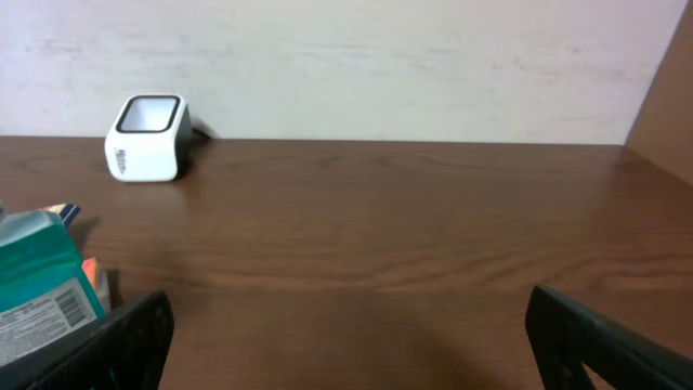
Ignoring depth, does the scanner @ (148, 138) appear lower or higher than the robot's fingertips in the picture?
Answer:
Higher
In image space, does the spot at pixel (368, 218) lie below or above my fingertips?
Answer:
Above
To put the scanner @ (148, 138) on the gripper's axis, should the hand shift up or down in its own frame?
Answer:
Down
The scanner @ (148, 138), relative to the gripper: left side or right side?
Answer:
Left
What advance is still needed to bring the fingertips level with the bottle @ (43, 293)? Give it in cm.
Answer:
7.9 cm
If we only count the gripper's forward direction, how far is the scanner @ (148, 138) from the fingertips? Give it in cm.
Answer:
34.8 cm
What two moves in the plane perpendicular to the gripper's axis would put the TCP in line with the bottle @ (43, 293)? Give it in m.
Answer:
0.166 m to the left / 0.059 m down
